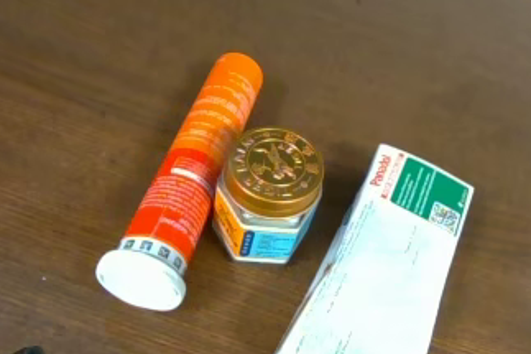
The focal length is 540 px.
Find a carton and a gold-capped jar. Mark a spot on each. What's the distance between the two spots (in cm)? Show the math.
Carton: at (354, 348), depth ≈ 19.7 cm
Gold-capped jar: at (270, 185), depth ≈ 20.4 cm
Gap in the image plane ≈ 6.8 cm
Depth gap = 20.4 - 19.7 = 0.7 cm
Total distance = √(gap in the image plane² + depth gap²) = √(6.8² + 0.7²) = 6.8 cm
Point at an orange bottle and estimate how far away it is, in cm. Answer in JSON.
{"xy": [142, 267], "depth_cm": 19.7}
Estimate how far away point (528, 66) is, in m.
0.387
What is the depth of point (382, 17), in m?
0.384
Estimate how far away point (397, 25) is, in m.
0.383
